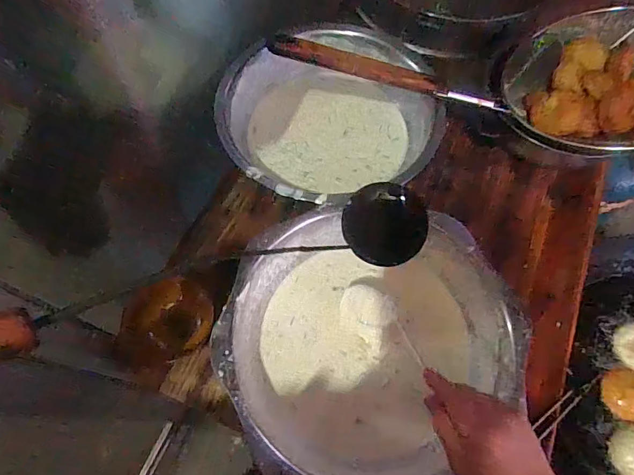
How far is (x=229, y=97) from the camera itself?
655 mm

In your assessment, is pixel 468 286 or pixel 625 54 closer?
pixel 468 286

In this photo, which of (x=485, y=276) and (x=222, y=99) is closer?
(x=485, y=276)

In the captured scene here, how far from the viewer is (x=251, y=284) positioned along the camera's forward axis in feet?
1.72

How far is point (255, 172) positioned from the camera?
1.884ft

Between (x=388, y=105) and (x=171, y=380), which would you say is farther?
(x=388, y=105)

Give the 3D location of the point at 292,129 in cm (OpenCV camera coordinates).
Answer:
(-4.2, -18.1, 70.3)

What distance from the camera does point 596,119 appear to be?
605mm

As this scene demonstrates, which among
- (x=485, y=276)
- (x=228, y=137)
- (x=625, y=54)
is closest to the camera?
(x=485, y=276)

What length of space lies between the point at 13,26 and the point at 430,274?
22.08 inches

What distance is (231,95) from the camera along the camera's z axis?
0.66 m

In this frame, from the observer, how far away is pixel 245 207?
0.67m

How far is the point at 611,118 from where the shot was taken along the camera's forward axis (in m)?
0.60

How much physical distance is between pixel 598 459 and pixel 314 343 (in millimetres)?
485

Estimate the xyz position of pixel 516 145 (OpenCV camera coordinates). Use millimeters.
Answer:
(321, -148, 677)

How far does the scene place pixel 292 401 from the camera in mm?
518

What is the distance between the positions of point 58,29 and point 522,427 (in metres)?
0.61

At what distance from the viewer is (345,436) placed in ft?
1.68

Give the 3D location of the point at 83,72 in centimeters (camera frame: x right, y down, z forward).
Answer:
(-29.6, -20.9, 53.1)

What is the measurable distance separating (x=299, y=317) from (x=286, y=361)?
0.196 feet

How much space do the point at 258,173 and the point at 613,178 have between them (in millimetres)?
904

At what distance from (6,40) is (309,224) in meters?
0.38

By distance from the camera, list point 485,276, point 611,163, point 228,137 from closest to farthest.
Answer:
point 485,276, point 228,137, point 611,163
